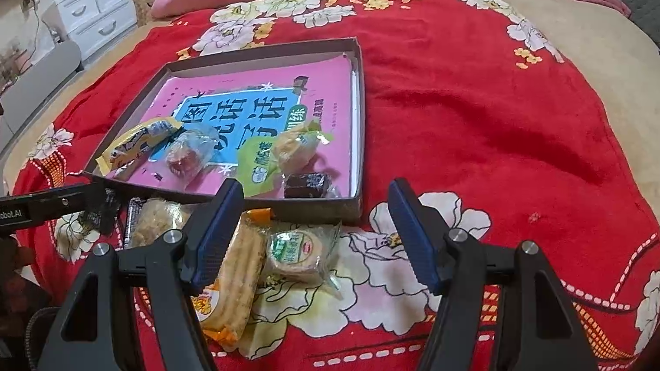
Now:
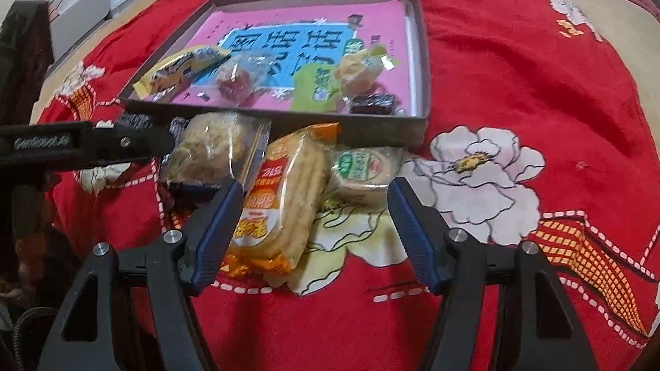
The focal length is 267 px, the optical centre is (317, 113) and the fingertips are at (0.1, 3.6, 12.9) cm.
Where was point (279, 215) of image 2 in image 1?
[220, 295]
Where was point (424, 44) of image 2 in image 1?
[361, 111]
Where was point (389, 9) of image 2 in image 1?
[334, 67]
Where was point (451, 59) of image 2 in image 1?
[394, 118]
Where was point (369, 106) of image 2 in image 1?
[301, 188]
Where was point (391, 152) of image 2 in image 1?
[324, 231]
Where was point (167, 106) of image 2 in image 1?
[125, 184]
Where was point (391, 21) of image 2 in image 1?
[335, 81]
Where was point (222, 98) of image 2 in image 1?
[173, 178]
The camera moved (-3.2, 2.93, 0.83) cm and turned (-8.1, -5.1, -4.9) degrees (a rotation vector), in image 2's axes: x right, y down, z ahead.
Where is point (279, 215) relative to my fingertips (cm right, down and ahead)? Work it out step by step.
Same point in image 1: (220, 295)
Lens distortion: too large to triangulate
Estimated depth ≈ 12.5 cm
Right of the camera ≈ -1.9 cm
Down from the camera ≈ 5.1 cm
Offset = (right, down, depth) - fingertips = (-1.9, 5.1, 12.5) - (0.1, 3.6, 12.9) = (-2.0, 1.5, -0.4) cm
If I closed now, would that point be between the fingertips? maybe
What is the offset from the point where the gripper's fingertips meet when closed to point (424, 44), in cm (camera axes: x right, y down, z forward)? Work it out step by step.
Same point in image 1: (361, 111)
Lens distortion: too large to triangulate
Estimated depth ≈ 20.5 cm
Right of the camera ≈ 8.9 cm
Down from the camera ≈ -5.7 cm
Offset = (right, down, depth) - fingertips = (8.9, -5.7, 20.5) - (0.1, 3.6, 12.9) = (8.8, -9.3, 7.6) cm
If I closed now, would that point be between the fingertips? no
